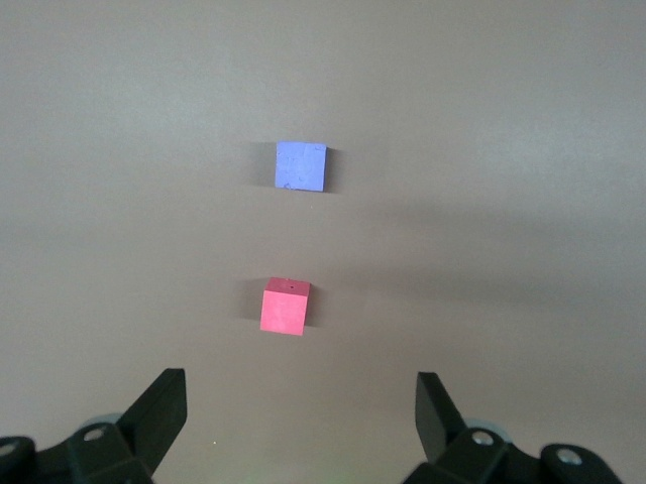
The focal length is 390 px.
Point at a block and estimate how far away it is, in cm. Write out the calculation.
Pixel: (286, 296)
Endpoints: (280, 332), (288, 279)
Span in pixels = √((288 − 280)² + (332 − 279)²) = 54 px
Physical span ≈ 7.8 cm
Distance from the camera = focal length × physical span ÷ span in pixels = 390 × 7.8 ÷ 54 = 56.3 cm
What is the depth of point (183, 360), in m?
0.623
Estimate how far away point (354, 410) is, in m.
0.641
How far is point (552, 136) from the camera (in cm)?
54.3
